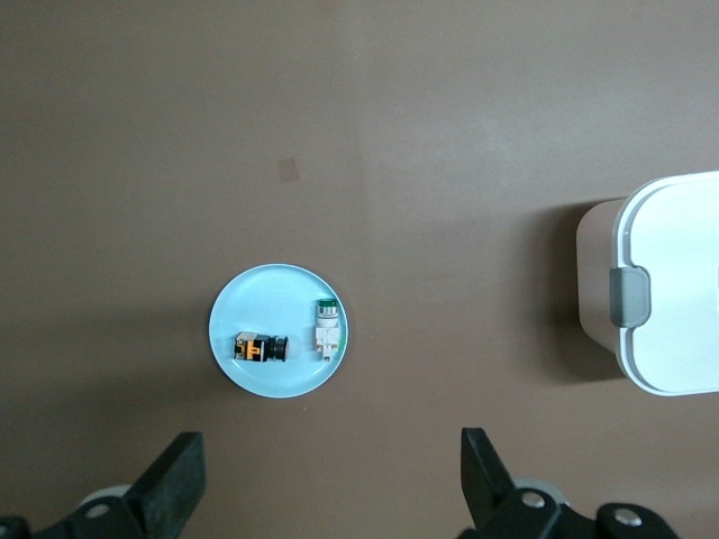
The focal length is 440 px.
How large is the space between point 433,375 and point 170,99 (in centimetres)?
50.9

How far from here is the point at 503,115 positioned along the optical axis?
1.886 feet

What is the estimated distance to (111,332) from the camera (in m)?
0.588

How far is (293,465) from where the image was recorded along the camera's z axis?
62.4cm

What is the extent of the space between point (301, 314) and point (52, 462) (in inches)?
16.13

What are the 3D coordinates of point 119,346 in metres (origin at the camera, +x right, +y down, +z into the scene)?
(-0.332, 0.098, 0.590)

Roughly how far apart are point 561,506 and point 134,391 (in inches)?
24.54

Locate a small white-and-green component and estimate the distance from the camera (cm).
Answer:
(326, 330), 56.8 cm

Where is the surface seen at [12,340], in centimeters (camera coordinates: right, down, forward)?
(-47.3, 9.0, 58.2)

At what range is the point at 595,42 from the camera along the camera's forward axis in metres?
0.568

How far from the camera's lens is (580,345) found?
620 mm

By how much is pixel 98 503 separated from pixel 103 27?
624 mm

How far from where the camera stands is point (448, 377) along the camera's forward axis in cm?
61.8

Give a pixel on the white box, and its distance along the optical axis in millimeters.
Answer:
[674,282], 455 millimeters

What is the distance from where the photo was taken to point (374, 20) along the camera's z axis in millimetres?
552

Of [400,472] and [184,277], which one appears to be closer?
[184,277]

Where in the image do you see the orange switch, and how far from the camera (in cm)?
[261, 349], 57.0 cm

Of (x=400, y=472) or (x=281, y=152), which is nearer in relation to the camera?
(x=281, y=152)

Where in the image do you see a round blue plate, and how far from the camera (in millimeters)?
(276, 297), 589 millimeters

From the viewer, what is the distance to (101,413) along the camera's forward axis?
600mm

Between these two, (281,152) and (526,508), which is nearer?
(526,508)
